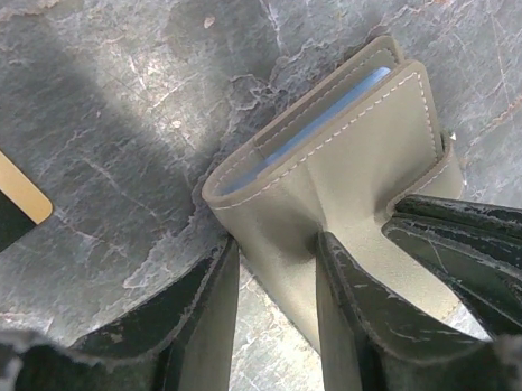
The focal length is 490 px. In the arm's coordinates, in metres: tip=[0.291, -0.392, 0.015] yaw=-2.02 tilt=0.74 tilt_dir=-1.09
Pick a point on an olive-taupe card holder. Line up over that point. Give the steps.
Olive-taupe card holder: at (319, 175)
Going straight down, the gripper lands at: (273, 243)
Gap right in the image ~ 0.007 m
Gap up in the image ~ 0.024 m
Image right, in the arm's axes = (cos(yaw), sin(yaw)) = (cos(-2.02), sin(-2.02)) = (-0.434, -0.901)
Image up, in the arm's axes = (-sin(yaw), cos(yaw)) = (0.901, -0.434)
Move = gap right * image right + gap up * image up = 0.007 * (-0.434, -0.901) + 0.024 * (0.901, -0.434) = (0.019, -0.017) m
New position = tip + move = (0.291, -0.392) + (0.019, -0.017) = (0.310, -0.409) m
Length of the move = sqrt(0.019**2 + (-0.017)**2) = 0.025 m
Lined up before the move (within 0.02 m)? 0.025 >= 0.02, so no
